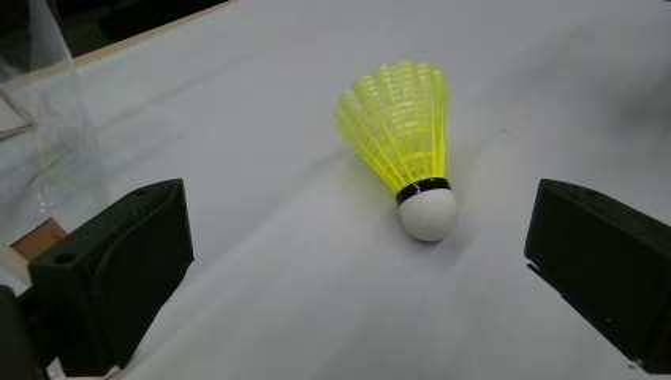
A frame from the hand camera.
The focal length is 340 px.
In this image, the depth of pixel (344, 133) is roughly 19.2 cm.
The distance between the lens and pixel (280, 260) is 16.5 cm.
Pixel (554, 75) appears at a camera distance of 26.6 cm.
Between pixel (170, 144) and pixel (310, 306), the one lying at greater depth is pixel (170, 144).
The distance from the camera to pixel (598, 360) comes out to 12.5 cm.
From the viewpoint of this photo, pixel (204, 54) is 33.8 cm away.
